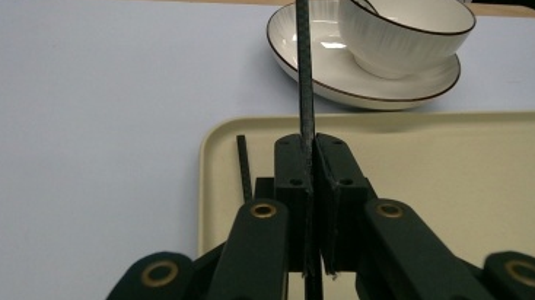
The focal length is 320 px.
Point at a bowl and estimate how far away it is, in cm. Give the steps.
Pixel: (401, 42)
Opposite edges: (339, 14), (460, 44)
Apparent size = sqrt((460 - 339)^2 + (44 - 14)^2) = 125 px
Real size ≈ 9.9 cm
Depth = focal length * real size / apparent size = 320 * 9.9 / 125 = 25.3 cm
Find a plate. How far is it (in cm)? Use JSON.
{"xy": [416, 89], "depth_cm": 28.2}
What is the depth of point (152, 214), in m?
0.183
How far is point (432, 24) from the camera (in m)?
0.296
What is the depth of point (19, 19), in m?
0.311
